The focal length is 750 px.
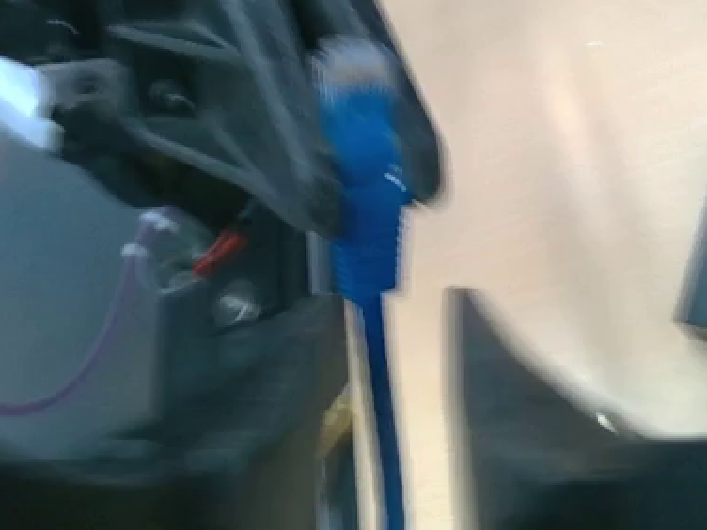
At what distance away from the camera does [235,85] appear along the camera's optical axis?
0.136 m

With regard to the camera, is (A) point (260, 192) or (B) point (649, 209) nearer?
(A) point (260, 192)

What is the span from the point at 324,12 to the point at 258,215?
37.2 cm

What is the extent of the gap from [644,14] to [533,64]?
2.60 inches

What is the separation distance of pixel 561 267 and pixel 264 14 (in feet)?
0.853

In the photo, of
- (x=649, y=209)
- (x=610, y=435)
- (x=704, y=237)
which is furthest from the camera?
(x=649, y=209)

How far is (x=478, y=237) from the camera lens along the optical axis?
392mm

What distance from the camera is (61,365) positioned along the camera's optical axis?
591mm

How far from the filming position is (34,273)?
2.196 ft

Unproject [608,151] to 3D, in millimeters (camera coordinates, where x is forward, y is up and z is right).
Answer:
(361, 57, 128)

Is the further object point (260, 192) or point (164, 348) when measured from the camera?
point (164, 348)

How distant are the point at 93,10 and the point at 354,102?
8.6cm

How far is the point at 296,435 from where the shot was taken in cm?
10.6

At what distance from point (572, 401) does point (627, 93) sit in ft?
1.035

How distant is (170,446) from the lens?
0.079m

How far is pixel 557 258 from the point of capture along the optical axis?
1.174ft

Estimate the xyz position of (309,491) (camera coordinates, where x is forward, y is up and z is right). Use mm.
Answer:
(119, -35, -7)

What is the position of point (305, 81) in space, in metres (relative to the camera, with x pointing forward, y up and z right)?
(0.124, 0.031, -0.008)

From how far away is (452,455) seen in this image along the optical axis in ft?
1.171

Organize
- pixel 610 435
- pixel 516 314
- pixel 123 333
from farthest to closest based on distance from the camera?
1. pixel 123 333
2. pixel 516 314
3. pixel 610 435

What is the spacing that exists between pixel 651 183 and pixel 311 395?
0.273 metres

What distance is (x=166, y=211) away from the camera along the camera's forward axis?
1.891 ft

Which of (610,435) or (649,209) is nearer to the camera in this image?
(610,435)
